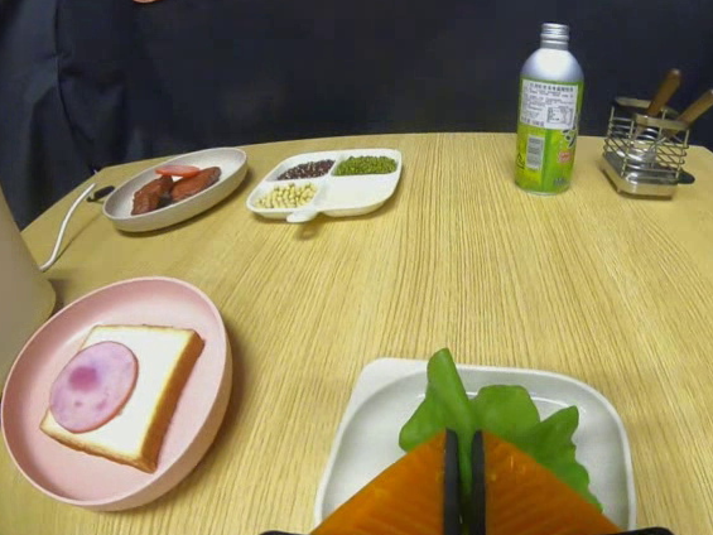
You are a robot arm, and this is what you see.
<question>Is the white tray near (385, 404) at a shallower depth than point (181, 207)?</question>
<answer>Yes</answer>
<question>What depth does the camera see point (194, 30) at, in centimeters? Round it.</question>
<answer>68 centimeters</answer>
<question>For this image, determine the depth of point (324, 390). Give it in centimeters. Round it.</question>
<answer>24 centimeters</answer>
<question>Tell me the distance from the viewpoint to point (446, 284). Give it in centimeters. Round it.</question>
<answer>31 centimeters</answer>
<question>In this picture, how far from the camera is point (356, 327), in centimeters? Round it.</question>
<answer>29 centimeters</answer>
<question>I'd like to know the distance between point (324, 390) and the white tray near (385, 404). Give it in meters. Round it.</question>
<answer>0.04 meters</answer>
